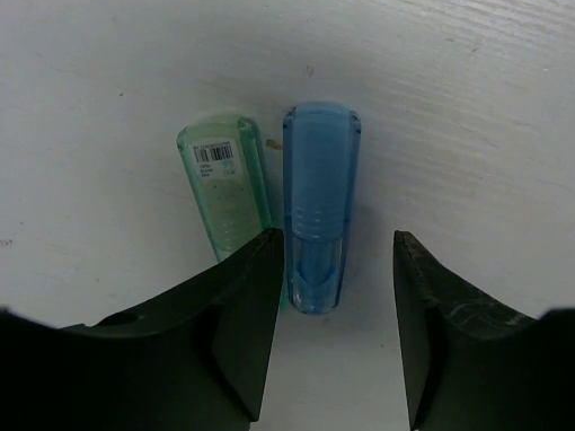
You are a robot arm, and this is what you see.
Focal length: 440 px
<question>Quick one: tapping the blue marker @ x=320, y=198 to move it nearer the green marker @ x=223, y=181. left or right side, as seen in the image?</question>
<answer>right</answer>
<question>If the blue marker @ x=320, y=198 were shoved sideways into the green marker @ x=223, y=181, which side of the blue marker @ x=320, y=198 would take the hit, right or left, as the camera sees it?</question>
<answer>left</answer>
